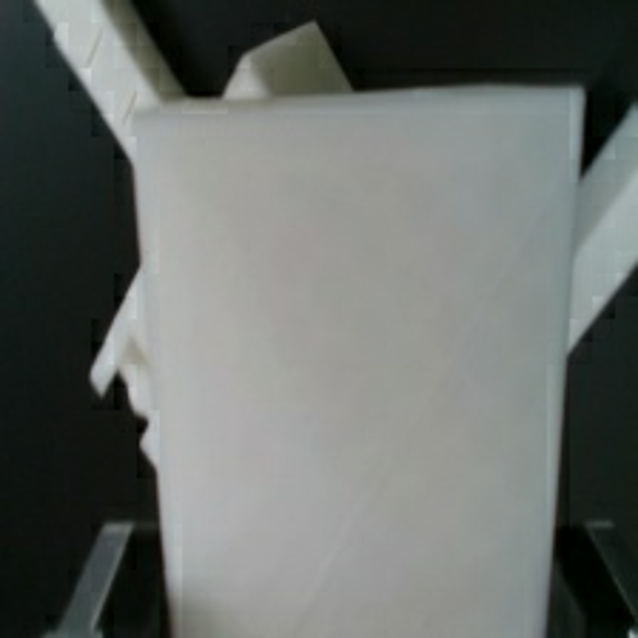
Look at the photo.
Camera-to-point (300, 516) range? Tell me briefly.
Its depth is about 7.0 cm.
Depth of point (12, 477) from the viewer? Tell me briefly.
Looks like 28.0 cm.
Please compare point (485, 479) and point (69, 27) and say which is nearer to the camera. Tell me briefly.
That would be point (485, 479).
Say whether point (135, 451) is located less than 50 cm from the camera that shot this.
Yes
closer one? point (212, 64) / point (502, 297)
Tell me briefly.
Point (502, 297), I think.
